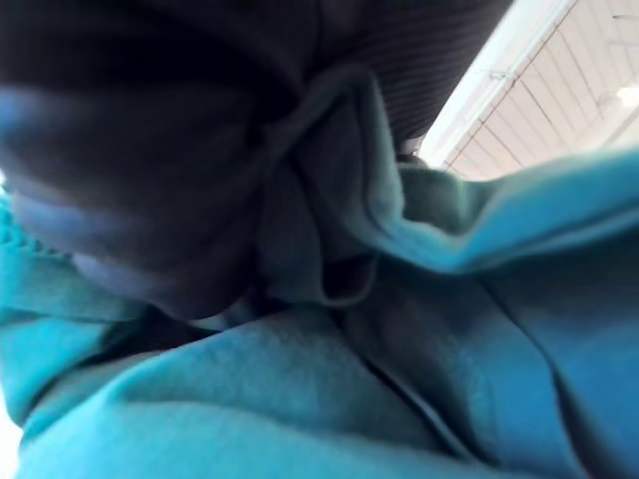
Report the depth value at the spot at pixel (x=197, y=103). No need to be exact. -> 46 mm.
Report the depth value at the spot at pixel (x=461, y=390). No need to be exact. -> 67 mm.
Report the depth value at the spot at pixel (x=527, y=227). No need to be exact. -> 64 mm.
